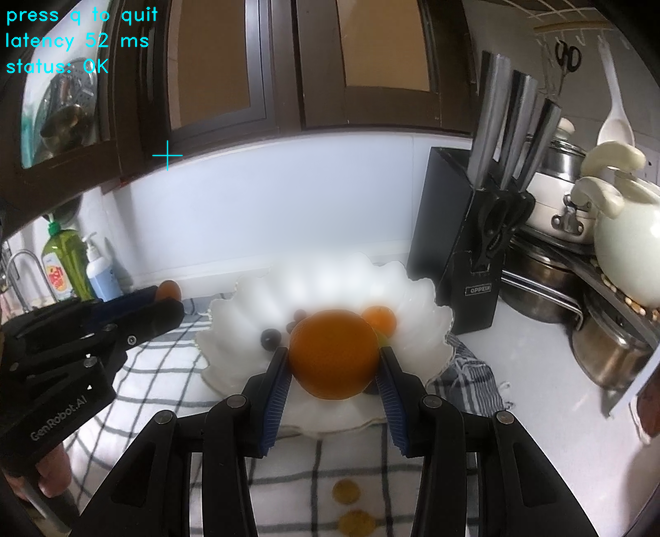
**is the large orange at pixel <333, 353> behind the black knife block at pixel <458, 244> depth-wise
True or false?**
false

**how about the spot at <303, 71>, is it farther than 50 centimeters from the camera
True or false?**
false

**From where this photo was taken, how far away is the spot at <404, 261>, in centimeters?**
45.0

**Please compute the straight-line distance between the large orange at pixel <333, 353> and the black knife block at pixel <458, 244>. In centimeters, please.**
21.7

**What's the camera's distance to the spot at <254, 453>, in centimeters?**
6.3

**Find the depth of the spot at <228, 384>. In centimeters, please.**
21.7

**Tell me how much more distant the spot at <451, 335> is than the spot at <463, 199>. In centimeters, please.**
7.7

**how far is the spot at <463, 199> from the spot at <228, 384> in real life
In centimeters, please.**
29.3

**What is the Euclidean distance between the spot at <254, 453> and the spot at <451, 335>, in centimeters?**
29.2

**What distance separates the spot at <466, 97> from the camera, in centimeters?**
36.1

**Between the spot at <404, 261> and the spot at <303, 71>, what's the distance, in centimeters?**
39.4

